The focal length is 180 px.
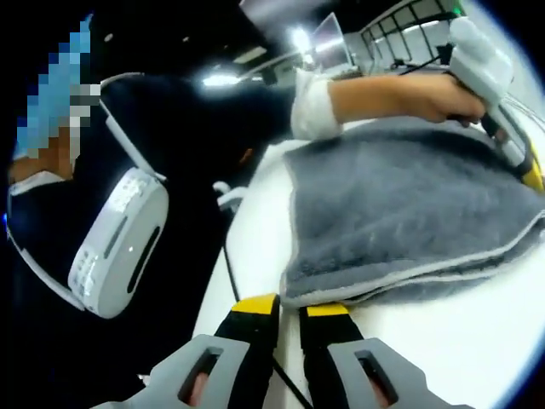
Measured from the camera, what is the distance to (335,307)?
0.294 ft

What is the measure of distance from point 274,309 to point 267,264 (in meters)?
0.087

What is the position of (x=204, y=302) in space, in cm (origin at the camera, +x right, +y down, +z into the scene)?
(-9.1, 10.5, 17.6)

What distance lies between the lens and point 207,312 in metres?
0.164

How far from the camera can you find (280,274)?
0.536ft

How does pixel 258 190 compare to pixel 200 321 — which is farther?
pixel 258 190

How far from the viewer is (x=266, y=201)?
27.9cm

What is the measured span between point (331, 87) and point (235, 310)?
28.2cm

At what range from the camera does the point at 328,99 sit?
21.7cm

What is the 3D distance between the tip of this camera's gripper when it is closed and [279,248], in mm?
67

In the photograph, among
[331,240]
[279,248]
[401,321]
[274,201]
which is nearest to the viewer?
[401,321]

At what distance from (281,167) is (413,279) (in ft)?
0.997

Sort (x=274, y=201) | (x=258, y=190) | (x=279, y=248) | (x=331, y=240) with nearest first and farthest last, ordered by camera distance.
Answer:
1. (x=331, y=240)
2. (x=279, y=248)
3. (x=274, y=201)
4. (x=258, y=190)

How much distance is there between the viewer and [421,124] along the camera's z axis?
0.735 ft

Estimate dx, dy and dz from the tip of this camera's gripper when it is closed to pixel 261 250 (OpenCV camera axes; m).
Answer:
(-0.037, -0.011, 0.074)

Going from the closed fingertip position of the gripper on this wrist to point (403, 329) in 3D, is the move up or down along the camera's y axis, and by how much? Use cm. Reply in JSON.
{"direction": "down", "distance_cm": 2.1}

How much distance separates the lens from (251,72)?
4.060 m

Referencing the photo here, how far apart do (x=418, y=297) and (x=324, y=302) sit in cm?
6.9

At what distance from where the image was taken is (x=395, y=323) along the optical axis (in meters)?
0.085

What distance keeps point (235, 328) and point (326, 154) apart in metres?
0.273

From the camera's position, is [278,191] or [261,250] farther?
[278,191]

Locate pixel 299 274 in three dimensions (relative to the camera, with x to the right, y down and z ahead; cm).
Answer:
(1.2, 4.6, 12.7)

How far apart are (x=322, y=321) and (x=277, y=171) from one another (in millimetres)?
302

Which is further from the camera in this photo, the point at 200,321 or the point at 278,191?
the point at 278,191

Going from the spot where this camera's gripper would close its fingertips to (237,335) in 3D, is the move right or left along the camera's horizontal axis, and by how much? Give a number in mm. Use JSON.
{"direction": "left", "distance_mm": 32}

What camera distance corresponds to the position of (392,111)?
17.3 cm

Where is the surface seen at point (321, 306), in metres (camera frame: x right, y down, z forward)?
(0.022, 0.055, 0.094)
